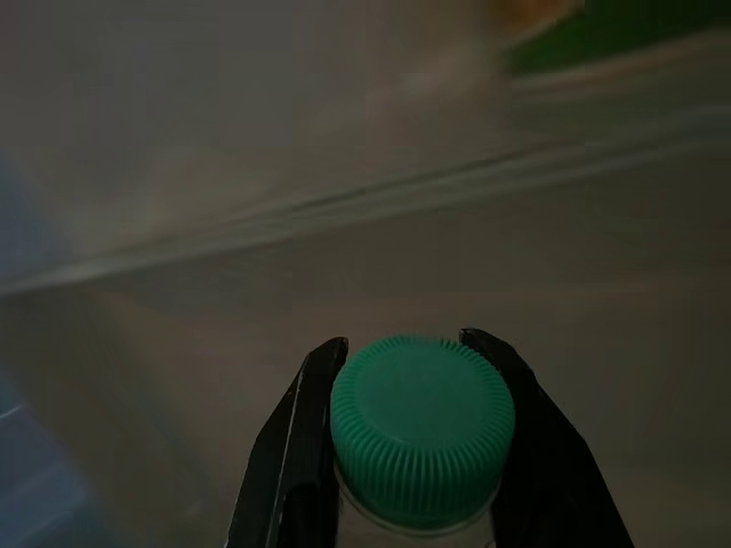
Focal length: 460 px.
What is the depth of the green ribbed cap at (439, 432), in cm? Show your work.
Physical size ≈ 2.7 cm
Opposite edges: (331, 432), (512, 432)
Apparent size = 512 − 331 = 181 px
Depth = focal length × physical size / apparent size = 460 × 2.7 / 181 = 6.9 cm
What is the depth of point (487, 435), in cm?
6.7
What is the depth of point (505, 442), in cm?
6.8
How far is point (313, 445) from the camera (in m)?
0.069
